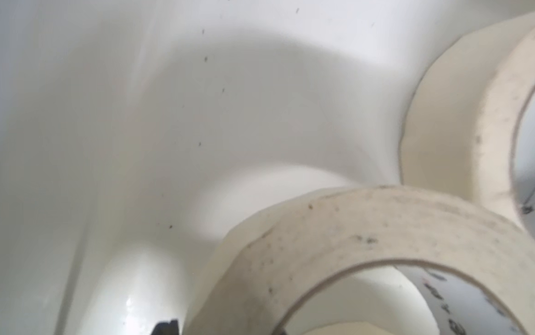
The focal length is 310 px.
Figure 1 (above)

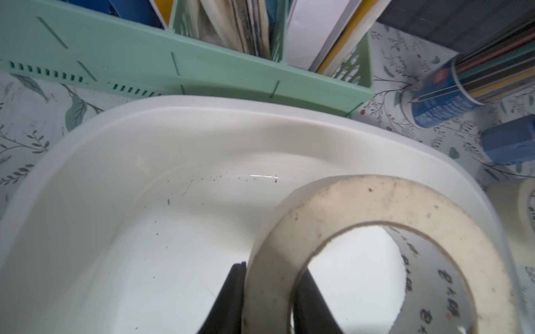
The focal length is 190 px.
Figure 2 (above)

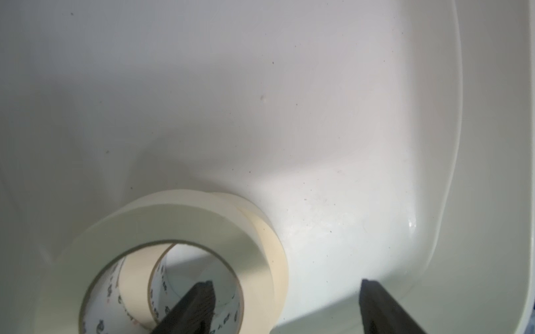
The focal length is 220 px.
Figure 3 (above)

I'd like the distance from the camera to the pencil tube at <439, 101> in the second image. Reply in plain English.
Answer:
Estimated at 24.1 centimetres.
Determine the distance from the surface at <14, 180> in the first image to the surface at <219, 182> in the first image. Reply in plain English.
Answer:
That's roughly 8.3 centimetres.
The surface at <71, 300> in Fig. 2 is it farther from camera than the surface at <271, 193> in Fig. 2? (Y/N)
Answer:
N
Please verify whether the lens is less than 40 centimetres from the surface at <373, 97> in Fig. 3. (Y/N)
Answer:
Y
